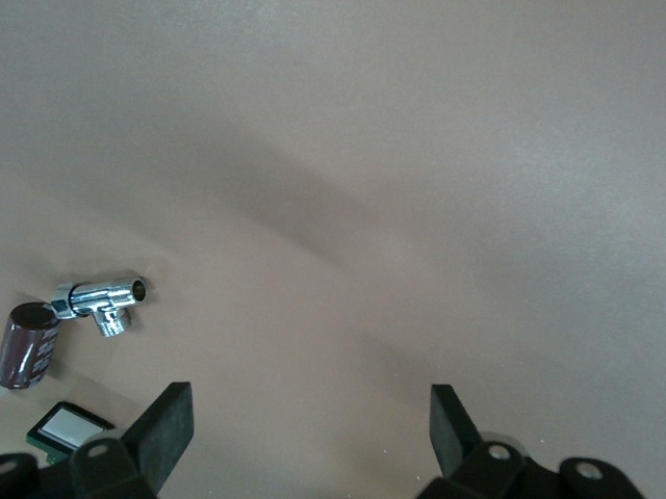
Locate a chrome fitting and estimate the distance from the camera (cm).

(x=99, y=299), 26.7 centimeters

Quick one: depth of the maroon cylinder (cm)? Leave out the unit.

28.0

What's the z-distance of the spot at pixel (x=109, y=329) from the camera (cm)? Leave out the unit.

27.5

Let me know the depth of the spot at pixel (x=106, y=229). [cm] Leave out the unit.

27.0

